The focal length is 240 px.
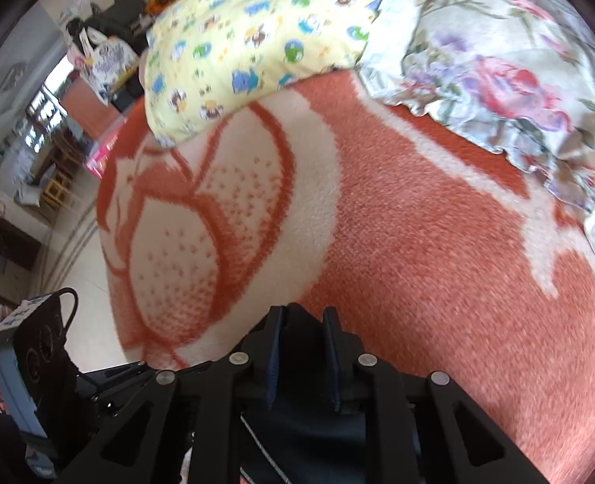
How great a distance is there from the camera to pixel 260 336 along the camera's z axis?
0.094 m

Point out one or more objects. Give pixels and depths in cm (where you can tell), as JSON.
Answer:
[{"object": "yellow cartoon-print pillow", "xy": [248, 49], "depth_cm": 20.2}, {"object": "floral ruffled pillow", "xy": [501, 77]}, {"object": "pants", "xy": [304, 436], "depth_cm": 11.3}]

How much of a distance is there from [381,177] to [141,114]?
0.446 m

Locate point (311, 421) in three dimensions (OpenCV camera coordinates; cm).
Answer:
(0.8, 10.4, 11.3)

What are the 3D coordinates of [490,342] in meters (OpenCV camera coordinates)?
(0.128, 0.066, 0.112)

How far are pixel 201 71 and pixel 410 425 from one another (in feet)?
1.102

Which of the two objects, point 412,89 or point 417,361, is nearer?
point 417,361

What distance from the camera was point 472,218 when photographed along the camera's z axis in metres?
0.147

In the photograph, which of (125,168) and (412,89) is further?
(125,168)

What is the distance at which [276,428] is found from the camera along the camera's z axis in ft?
0.386

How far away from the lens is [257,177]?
0.802 feet

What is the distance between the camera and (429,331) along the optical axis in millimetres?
135

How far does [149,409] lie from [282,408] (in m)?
0.089

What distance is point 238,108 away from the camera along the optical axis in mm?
262

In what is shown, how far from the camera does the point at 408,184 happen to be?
178 mm

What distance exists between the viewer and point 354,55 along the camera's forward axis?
0.208 meters

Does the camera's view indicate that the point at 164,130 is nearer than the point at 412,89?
No

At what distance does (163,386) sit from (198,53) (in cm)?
32.1
